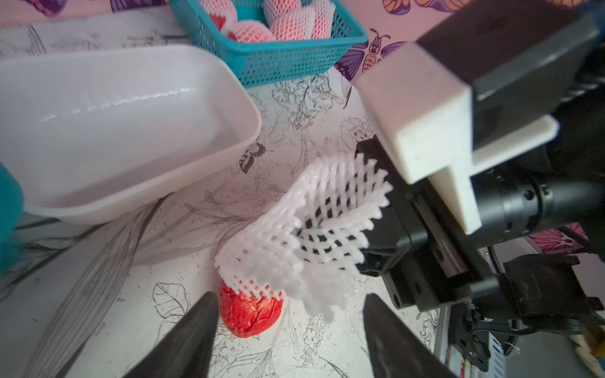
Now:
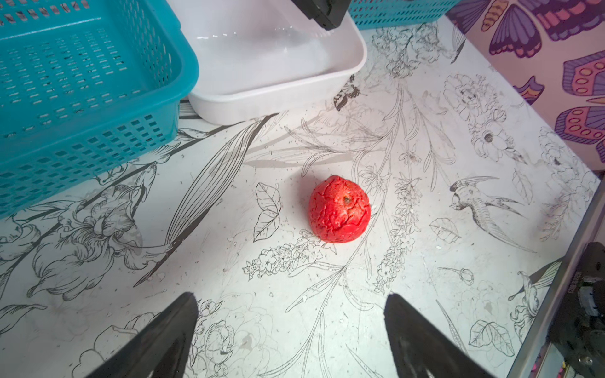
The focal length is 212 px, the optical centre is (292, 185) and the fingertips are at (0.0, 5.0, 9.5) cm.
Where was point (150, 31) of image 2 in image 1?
out of view
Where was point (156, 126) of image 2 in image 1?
out of view
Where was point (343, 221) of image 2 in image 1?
[253, 319]
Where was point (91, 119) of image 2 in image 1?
out of view
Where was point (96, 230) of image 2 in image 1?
out of view
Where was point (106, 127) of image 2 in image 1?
out of view
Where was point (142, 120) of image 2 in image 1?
out of view
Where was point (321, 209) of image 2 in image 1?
[228, 309]
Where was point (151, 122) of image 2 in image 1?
out of view
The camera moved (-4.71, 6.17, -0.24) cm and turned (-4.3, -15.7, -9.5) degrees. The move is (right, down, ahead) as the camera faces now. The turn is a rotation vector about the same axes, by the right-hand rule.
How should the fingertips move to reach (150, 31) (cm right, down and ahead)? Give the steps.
In image 1: out of view, so can't triangulate
Depth by eye ~ 19.3 cm
Right of the camera ~ -12.9 cm
Down from the camera ~ -13.2 cm
From the fingertips = (right, down, depth) - fingertips = (-12.9, -13.2, 19.3) - (0.0, 5.0, 9.5) = (-12.9, -18.2, 9.8) cm
Between the fingers? no
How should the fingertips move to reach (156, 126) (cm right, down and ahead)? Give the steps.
In image 1: out of view, so can't triangulate
Depth by eye ~ 19.9 cm
Right of the camera ~ -12.8 cm
Down from the camera ~ -5.2 cm
From the fingertips = (right, down, depth) - fingertips = (-12.8, -5.2, 19.9) - (0.0, 5.0, 9.5) = (-12.8, -10.2, 10.4) cm
Between the fingers? no
